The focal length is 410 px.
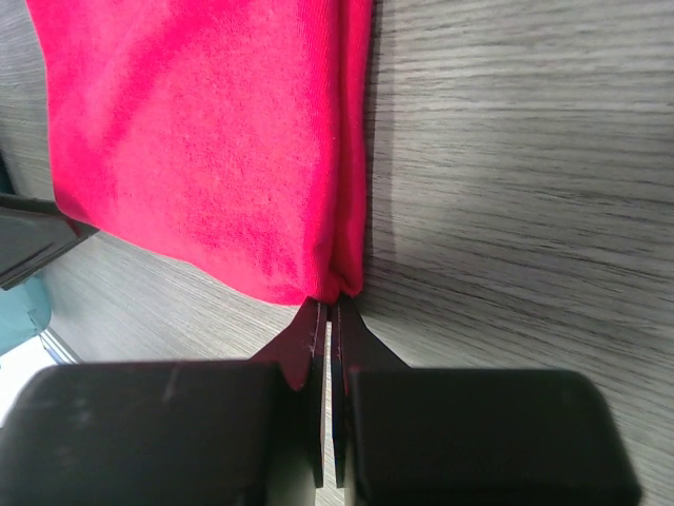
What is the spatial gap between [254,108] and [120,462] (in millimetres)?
128

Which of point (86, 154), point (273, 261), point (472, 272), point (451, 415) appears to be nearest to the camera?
point (451, 415)

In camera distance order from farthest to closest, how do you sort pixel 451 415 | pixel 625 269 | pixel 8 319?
pixel 8 319, pixel 625 269, pixel 451 415

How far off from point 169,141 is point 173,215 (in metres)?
0.033

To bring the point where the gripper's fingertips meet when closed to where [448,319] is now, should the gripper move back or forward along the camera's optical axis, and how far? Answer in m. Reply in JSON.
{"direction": "back", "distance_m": 0.024}

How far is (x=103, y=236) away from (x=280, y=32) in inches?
9.90

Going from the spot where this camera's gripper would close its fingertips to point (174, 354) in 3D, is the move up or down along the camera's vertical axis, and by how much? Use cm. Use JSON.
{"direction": "down", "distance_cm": 5.6}

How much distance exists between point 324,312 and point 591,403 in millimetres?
92

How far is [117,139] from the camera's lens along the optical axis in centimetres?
20.1

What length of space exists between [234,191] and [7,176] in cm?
43.1

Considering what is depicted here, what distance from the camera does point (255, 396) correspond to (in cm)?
3.5

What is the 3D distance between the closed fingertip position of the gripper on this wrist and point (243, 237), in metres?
0.044

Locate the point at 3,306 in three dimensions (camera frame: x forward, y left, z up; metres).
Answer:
(0.487, 0.400, -0.064)

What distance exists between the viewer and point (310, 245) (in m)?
0.134

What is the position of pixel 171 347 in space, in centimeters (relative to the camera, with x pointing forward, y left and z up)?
(29.5, 12.0, -6.8)

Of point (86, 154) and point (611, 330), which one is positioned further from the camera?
point (86, 154)

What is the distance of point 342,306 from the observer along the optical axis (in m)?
0.125

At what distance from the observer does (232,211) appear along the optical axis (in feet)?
0.537

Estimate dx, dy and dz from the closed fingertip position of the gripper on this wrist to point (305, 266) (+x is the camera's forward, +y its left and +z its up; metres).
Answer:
(-0.011, 0.008, 0.013)

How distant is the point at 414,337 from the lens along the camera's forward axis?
13.7 centimetres

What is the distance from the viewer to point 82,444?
3.1 centimetres

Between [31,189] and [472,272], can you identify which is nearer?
[472,272]

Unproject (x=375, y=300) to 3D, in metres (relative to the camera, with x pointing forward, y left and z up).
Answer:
(0.142, -0.013, -0.017)

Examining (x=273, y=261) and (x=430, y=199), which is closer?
(x=430, y=199)

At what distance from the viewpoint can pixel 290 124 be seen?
13.1cm

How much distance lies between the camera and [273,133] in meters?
0.138

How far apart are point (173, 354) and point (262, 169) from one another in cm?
20.8
